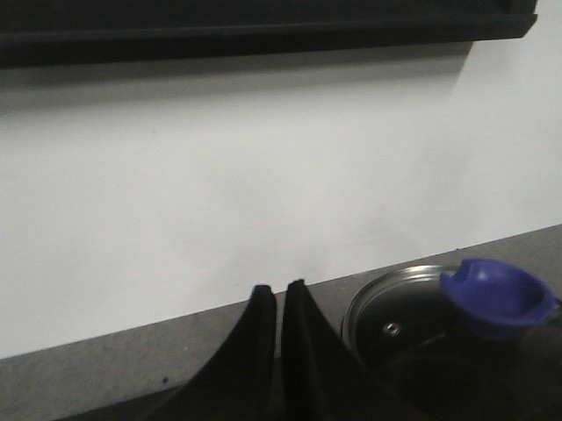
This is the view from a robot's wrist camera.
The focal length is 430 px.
Which is at a greater distance from the camera, the blue knob @ [496, 299] or the surface at [282, 225]? surface at [282, 225]
Looking at this photo, is the surface at [533, 20] or the surface at [3, 44] farther from where the picture was taken? surface at [533, 20]
What's the depth of the surface at [351, 381] in this frame in inches? Number only. 2.8
i need the depth for the surface at [224, 403]
Measure in inches. Number only. 2.5
the surface at [130, 123] or the surface at [378, 77] nearer to camera surface at [130, 123]
